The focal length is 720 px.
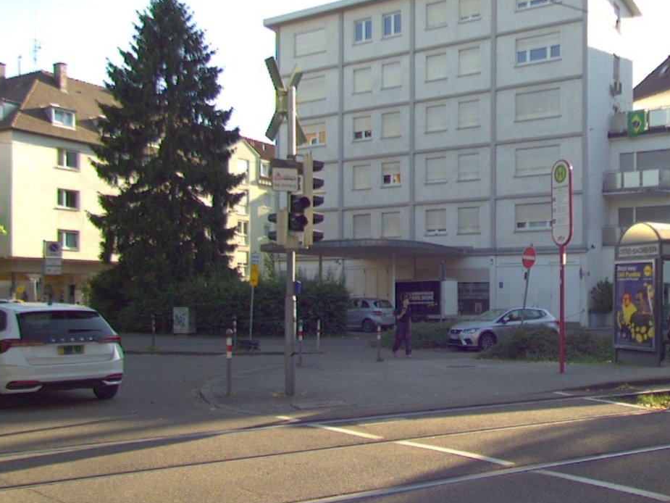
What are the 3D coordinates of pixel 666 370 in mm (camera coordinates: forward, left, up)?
(13548, -6588, -2283)

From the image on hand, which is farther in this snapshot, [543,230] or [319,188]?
[543,230]

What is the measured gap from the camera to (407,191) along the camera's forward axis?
42.4m

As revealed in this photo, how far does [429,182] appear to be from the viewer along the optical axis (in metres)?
41.7

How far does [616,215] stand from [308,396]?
1245 inches

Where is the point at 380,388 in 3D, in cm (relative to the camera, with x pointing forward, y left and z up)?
(1226, -80, -227)

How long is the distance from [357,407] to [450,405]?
130 cm

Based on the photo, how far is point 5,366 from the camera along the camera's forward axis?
10.2 metres

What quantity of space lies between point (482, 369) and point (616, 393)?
4.69m

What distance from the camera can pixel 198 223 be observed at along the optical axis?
3273 cm

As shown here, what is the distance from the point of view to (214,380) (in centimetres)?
1470

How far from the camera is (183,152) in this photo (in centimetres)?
3233

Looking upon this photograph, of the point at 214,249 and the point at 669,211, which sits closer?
the point at 214,249

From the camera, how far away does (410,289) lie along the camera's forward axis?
122 ft

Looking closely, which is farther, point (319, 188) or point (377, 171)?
point (377, 171)

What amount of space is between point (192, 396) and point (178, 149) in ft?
71.7

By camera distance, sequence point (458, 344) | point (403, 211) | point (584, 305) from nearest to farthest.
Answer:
point (458, 344), point (584, 305), point (403, 211)

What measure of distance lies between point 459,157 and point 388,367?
25.5m

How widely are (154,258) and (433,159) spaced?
17314 mm

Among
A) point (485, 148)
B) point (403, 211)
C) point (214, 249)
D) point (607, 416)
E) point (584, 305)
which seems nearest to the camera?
point (607, 416)

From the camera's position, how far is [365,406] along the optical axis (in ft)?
32.4

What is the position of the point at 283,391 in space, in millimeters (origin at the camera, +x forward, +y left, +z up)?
(11906, 798, -2212)

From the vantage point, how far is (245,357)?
2223 centimetres
